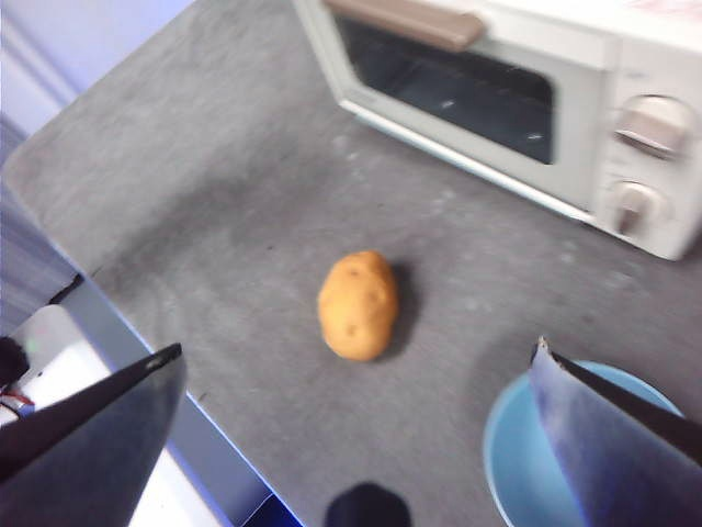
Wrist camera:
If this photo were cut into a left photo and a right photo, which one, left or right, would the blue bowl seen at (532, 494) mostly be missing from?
left

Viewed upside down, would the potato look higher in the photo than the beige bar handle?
yes

